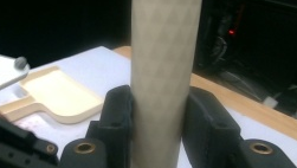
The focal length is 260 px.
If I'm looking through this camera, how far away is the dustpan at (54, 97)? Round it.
0.5 metres.
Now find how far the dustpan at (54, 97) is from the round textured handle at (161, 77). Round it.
0.4 metres.
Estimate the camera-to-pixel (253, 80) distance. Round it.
1.9 metres.
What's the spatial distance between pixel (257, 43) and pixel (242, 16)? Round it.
0.2 metres.
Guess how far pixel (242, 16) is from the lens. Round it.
1.9 metres.
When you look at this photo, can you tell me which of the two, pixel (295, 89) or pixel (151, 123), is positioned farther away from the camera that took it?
Pixel (295, 89).
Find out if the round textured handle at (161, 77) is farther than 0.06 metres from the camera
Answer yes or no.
Yes.
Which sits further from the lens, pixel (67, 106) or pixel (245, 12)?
Pixel (245, 12).
